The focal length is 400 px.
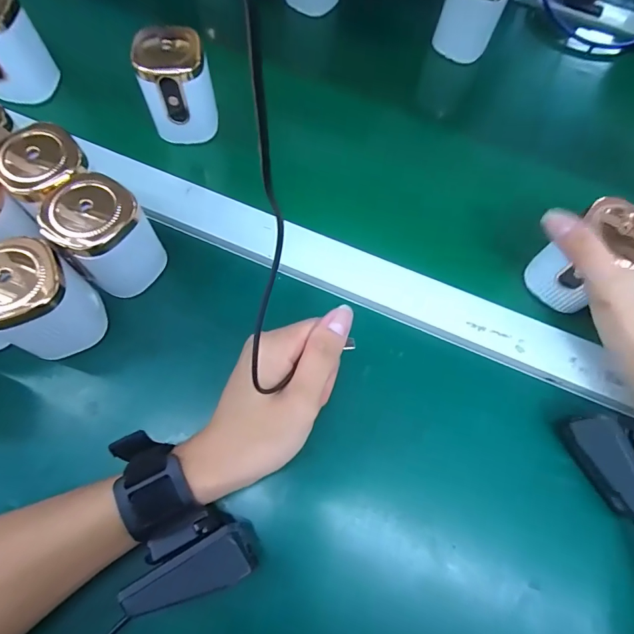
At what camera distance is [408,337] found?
0.312m

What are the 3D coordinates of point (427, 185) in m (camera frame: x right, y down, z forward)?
(0.190, -0.226, 0.690)

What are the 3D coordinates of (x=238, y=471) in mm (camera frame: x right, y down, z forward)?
(-43, 85, 220)

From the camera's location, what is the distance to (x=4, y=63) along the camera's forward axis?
346mm

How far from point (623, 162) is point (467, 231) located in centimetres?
23.7

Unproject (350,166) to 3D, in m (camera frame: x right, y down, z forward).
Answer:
(0.056, -0.250, 0.666)

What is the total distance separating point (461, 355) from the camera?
0.311 metres

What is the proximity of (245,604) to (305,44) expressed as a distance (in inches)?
24.54

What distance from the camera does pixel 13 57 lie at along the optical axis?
1.141 feet

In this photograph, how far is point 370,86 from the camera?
0.606m

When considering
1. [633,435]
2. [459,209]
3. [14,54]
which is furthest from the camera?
[459,209]

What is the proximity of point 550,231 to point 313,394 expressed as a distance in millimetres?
200

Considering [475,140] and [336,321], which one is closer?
[336,321]

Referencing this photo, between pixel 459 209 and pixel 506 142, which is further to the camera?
pixel 459 209

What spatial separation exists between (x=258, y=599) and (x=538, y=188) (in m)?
0.693

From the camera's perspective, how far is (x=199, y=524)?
228 millimetres

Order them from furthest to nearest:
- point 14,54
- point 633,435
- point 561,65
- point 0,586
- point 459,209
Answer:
point 459,209, point 561,65, point 14,54, point 633,435, point 0,586

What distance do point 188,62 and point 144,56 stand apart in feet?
0.106

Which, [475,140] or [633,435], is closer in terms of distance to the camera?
[633,435]

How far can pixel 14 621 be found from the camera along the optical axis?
8.03 inches

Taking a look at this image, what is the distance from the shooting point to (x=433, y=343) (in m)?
0.313

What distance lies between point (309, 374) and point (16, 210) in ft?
0.768

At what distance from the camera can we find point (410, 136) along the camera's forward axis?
65.3 centimetres
